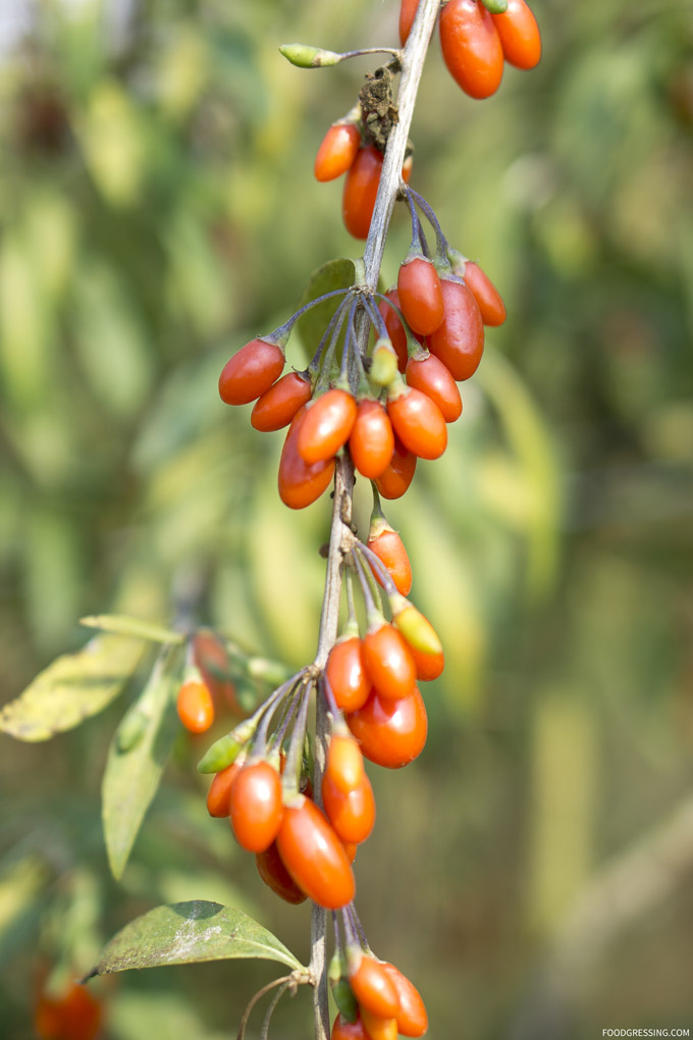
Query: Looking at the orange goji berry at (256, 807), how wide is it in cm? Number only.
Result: 0.8
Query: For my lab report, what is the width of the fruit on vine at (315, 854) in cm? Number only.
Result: 0.9
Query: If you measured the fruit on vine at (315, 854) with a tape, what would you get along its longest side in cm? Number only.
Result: 1.7
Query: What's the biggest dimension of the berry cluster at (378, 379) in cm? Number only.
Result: 4.7
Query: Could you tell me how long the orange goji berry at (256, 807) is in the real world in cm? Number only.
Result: 1.3
